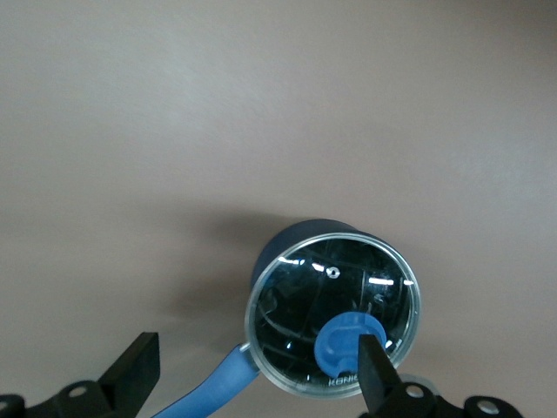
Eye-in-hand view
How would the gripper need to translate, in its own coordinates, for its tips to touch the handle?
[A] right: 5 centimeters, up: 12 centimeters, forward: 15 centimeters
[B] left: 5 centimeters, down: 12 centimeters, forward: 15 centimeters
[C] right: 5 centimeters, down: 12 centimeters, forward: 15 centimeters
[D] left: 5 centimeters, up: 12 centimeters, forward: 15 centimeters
[B] left: 5 centimeters, down: 12 centimeters, forward: 15 centimeters
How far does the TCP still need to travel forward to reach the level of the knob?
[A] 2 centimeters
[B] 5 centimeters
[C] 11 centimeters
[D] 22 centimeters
[C] 11 centimeters
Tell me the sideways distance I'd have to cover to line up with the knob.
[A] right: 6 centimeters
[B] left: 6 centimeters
[A] right: 6 centimeters
